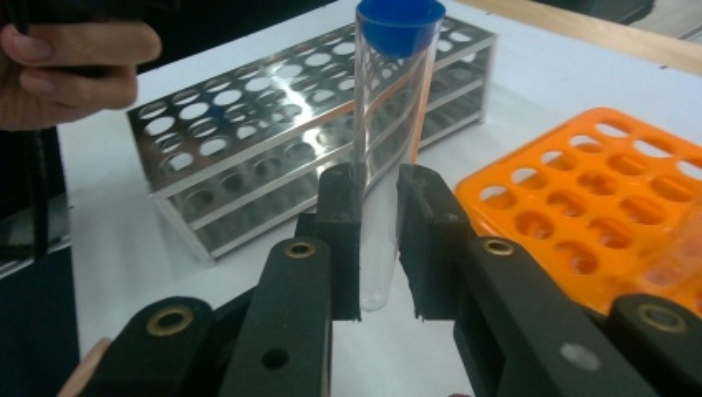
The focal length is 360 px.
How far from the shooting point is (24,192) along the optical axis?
1.226 metres

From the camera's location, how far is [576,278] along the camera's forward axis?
5.85 inches

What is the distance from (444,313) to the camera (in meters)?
0.084

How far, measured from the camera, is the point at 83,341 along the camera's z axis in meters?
0.215

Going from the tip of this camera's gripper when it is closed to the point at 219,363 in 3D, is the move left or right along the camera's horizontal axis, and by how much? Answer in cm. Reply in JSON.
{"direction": "left", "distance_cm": 3.1}

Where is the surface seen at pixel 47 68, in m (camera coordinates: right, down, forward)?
(-0.148, -0.063, 0.174)

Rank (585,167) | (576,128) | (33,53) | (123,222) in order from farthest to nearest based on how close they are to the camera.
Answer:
(123,222) > (576,128) > (585,167) > (33,53)

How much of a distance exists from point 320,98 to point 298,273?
17.7cm

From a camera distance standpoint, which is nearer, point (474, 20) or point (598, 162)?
point (598, 162)

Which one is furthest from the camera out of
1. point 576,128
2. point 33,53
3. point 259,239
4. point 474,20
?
point 474,20

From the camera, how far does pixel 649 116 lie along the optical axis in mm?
279

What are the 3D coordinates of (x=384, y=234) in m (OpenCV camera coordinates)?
(0.009, 0.009, 0.094)

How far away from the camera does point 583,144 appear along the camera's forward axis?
0.204 m

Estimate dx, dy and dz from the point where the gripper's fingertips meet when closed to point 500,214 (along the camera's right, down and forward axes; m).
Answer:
(0.065, 0.001, 0.064)

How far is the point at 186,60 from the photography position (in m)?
0.459

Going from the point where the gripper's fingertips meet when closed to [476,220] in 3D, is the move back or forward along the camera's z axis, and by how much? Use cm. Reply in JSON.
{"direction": "forward", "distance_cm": 6.7}

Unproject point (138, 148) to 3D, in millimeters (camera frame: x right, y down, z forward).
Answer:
(-127, -30, 215)

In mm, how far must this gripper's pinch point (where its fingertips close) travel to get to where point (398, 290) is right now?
109

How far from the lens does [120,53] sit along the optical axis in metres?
0.177

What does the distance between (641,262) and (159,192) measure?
227 mm

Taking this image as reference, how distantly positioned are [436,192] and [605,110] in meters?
0.196

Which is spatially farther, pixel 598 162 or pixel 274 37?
pixel 274 37

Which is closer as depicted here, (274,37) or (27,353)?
(27,353)

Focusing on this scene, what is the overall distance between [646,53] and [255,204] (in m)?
0.424

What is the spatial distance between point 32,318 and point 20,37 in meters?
0.222

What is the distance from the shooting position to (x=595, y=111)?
0.218 metres

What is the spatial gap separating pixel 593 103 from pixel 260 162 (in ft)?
0.905
